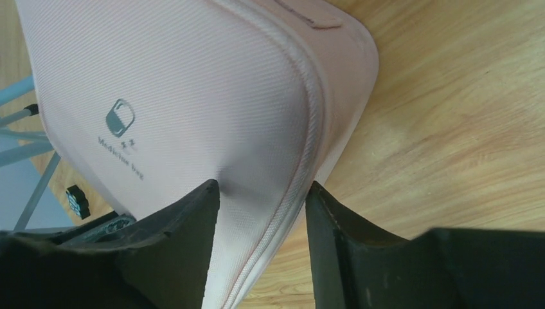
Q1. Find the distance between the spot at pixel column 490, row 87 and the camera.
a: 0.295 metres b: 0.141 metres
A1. b

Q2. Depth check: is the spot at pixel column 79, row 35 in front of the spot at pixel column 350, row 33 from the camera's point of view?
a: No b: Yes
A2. a

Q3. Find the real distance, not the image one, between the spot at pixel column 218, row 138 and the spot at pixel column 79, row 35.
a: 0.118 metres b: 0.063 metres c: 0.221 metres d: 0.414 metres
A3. a

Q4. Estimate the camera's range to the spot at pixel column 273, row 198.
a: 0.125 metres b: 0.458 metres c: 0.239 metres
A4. a

